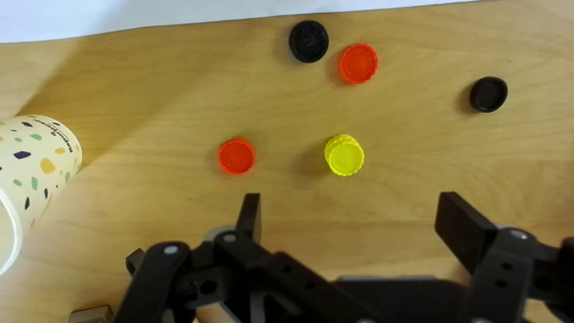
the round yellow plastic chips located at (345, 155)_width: 33 mm
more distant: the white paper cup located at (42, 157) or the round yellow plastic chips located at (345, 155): the round yellow plastic chips
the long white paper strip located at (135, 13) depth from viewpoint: 245 mm
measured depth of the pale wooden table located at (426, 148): 314 mm
